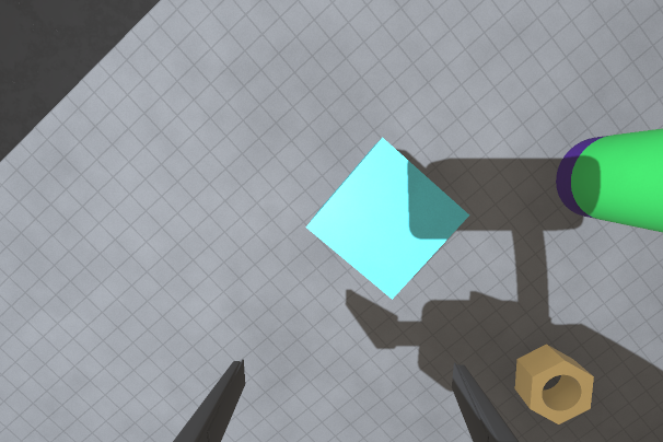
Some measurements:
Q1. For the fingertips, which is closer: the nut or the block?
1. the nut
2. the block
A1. 2. the block

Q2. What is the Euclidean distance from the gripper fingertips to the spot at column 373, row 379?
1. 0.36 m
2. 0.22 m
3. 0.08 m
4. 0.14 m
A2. 4. 0.14 m

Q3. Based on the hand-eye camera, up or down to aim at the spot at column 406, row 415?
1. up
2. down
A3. 2. down

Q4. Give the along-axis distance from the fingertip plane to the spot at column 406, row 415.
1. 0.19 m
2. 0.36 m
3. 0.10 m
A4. 3. 0.10 m

